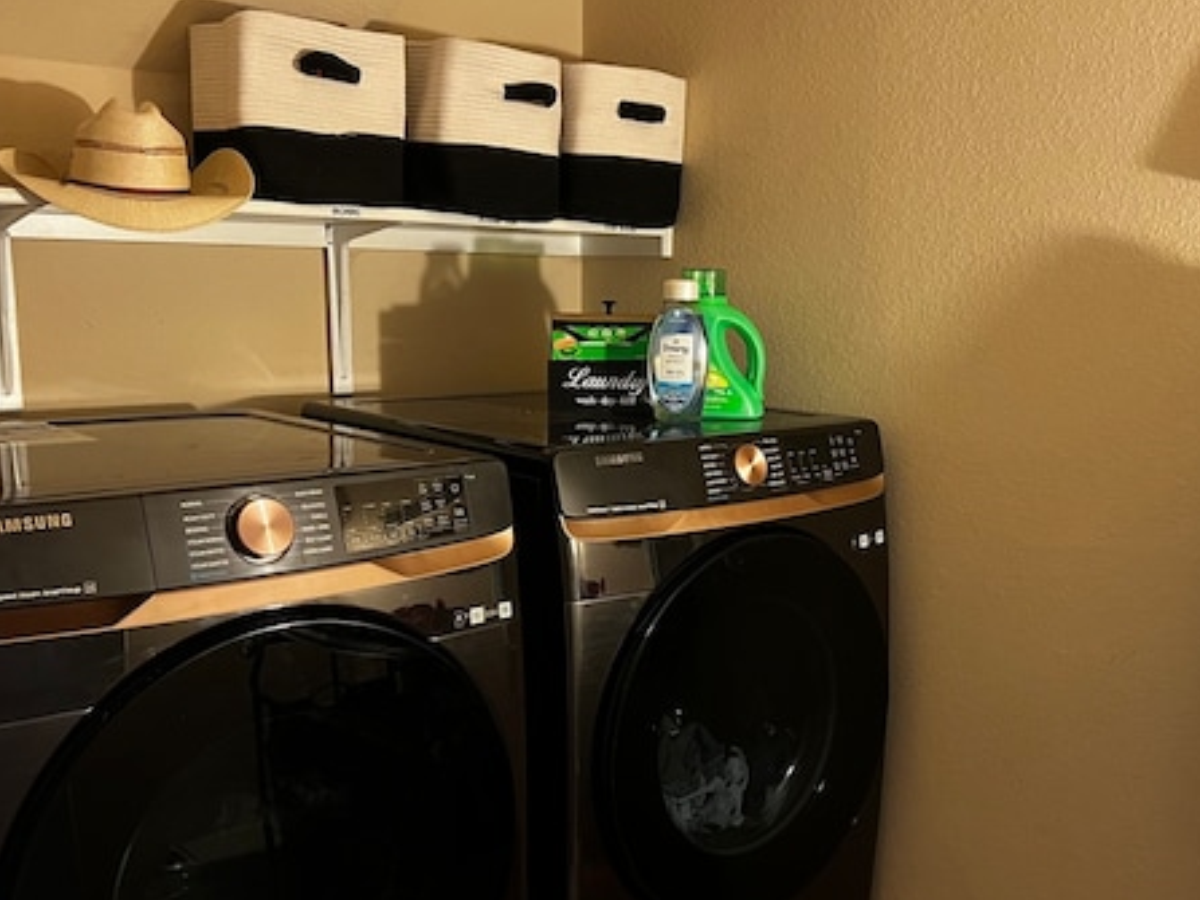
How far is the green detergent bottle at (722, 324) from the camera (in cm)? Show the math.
Opposite edges: (720, 269), (737, 422)
Real span ≈ 22.9 cm
Span in the image = √((737 - 720)² + (422 - 269)²) = 154 px
Focal length ≈ 1250 px
Distance from the camera = focal length × real span / span in the image = 1250 × 22.9 / 154 = 185.9 cm
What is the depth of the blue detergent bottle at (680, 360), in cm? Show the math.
Opposite edges: (677, 277), (677, 426)
Real span ≈ 21.5 cm
Span in the image = 426 - 277 = 149 px
Distance from the camera = focal length × real span / span in the image = 1250 × 21.5 / 149 = 180.4 cm
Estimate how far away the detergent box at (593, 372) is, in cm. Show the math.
Opposite edges: (546, 366), (646, 366)
Real span ≈ 15.5 cm
Span in the image = 646 - 546 = 100 px
Distance from the camera = focal length × real span / span in the image = 1250 × 15.5 / 100 = 193.8 cm
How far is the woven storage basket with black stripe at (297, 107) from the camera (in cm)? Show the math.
Opposite edges: (190, 107), (406, 107)
Real span ≈ 29.5 cm
Span in the image = 406 - 190 = 216 px
Distance from the camera = focal length × real span / span in the image = 1250 × 29.5 / 216 = 170.7 cm
